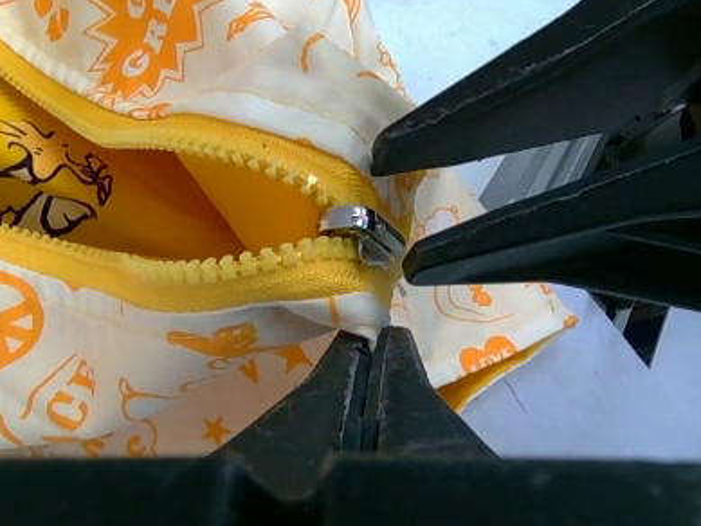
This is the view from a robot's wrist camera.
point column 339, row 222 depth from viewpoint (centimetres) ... 13
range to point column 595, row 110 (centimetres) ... 14
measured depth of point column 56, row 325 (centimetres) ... 19
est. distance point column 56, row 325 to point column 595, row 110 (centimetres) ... 14
